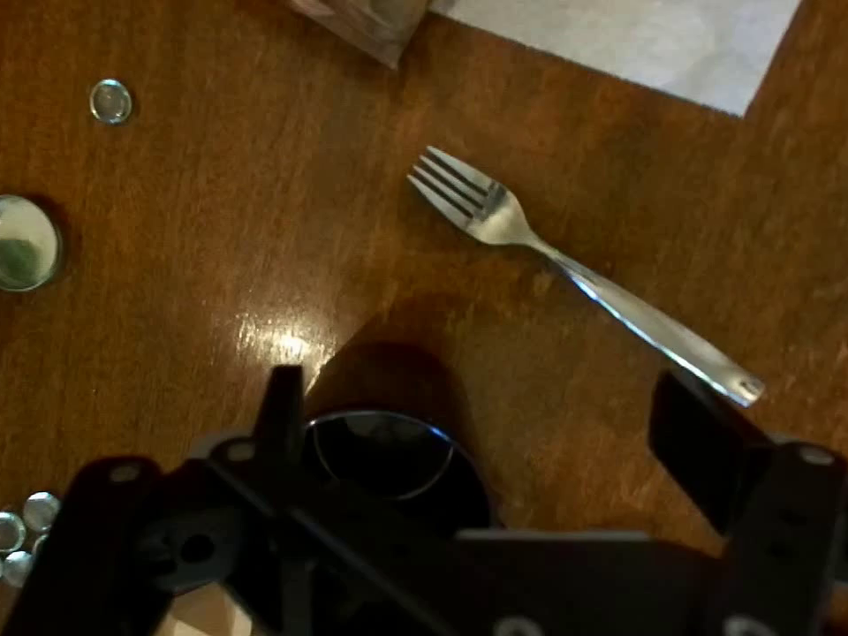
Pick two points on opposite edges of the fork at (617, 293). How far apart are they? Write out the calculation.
True size ~ 17.8 cm
Opposite edges: (415, 165), (763, 386)
Size in pixels = sqrt((763 - 415)**2 + (386 - 165)**2) = 412 px
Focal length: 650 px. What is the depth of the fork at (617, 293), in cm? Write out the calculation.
Depth = focal length * true size / size in pixels = 650 * 17.8 / 412 = 28.1 cm
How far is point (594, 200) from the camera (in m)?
0.28
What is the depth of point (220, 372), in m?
0.31
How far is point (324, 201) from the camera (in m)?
0.29
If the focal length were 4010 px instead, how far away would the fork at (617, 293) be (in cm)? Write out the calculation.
Depth = focal length * true size / size in pixels = 4010 * 17.8 / 412 = 173.2 cm
